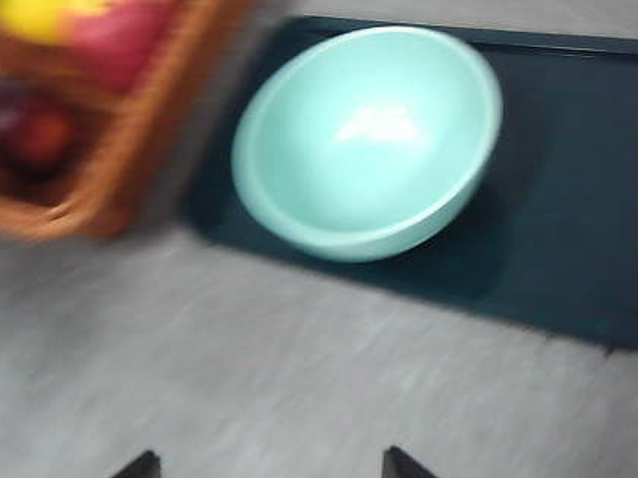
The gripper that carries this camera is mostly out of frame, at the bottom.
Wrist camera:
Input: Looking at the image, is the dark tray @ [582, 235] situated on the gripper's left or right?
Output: Right.
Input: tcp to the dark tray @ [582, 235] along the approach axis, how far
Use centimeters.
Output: 20.6cm.
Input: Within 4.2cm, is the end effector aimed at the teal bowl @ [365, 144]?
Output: No.
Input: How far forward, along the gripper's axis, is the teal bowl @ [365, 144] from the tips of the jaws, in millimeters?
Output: 279mm.
